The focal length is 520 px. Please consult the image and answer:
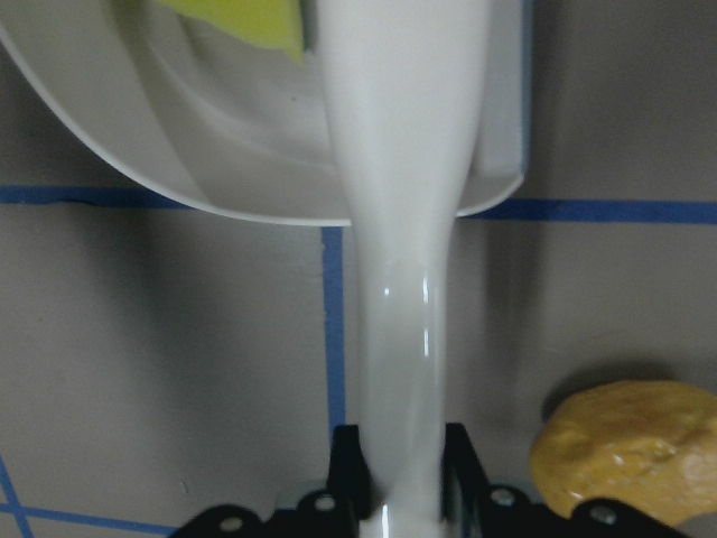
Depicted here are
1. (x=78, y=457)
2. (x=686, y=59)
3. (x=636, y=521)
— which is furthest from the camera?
(x=78, y=457)

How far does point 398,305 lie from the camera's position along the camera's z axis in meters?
0.132

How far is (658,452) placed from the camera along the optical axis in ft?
0.721

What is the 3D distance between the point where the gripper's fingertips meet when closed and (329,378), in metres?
0.123

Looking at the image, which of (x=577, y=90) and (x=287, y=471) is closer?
(x=577, y=90)

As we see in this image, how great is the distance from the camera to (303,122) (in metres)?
0.219

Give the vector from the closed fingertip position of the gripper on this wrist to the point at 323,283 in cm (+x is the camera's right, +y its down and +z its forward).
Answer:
(-3.1, -5.1, 9.5)

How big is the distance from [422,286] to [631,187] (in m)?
0.130

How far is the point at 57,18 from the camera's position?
0.460ft

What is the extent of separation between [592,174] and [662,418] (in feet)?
0.360

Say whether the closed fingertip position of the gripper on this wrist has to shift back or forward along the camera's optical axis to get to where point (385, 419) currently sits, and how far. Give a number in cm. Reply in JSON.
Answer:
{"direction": "back", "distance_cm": 2.4}

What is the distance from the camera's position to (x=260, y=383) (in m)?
0.288

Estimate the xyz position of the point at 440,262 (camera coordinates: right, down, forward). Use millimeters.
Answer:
(20, -1, 135)

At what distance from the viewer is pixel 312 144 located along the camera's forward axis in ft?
0.726

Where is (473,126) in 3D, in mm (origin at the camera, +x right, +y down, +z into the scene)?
(27, -35, 132)

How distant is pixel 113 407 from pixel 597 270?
282 millimetres

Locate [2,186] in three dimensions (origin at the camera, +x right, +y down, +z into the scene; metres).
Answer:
(-0.184, -0.040, 0.261)

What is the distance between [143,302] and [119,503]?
6.59 inches

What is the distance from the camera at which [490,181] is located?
21.7 cm

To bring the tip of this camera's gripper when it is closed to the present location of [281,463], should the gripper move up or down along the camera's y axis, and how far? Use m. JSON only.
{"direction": "down", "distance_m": 0.059}

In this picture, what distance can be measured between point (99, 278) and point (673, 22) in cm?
28.5

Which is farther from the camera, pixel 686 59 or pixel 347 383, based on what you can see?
pixel 347 383

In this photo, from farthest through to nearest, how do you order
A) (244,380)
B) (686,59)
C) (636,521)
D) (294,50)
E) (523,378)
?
1. (244,380)
2. (523,378)
3. (686,59)
4. (294,50)
5. (636,521)

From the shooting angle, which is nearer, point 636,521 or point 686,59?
point 636,521

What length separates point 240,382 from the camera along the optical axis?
0.290 metres

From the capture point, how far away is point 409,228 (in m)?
0.129

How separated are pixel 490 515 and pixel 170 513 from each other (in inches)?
12.07
